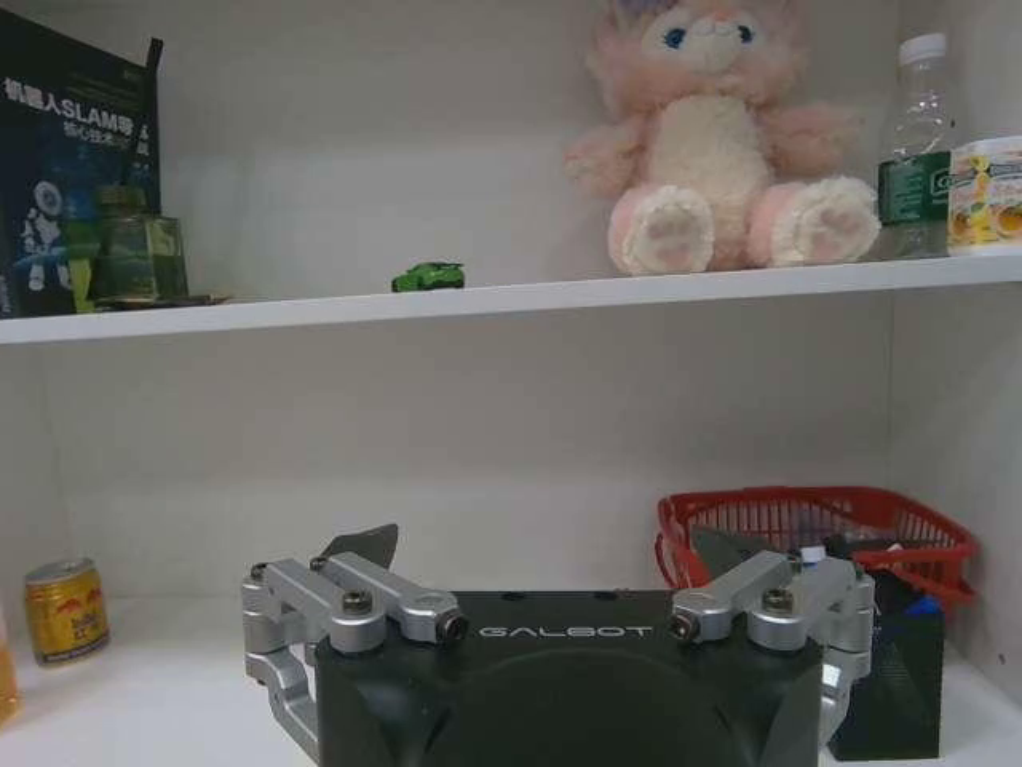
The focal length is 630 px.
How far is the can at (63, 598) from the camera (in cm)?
63.0
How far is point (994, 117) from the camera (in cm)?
47.6
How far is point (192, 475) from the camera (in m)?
0.74
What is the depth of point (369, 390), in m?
0.70
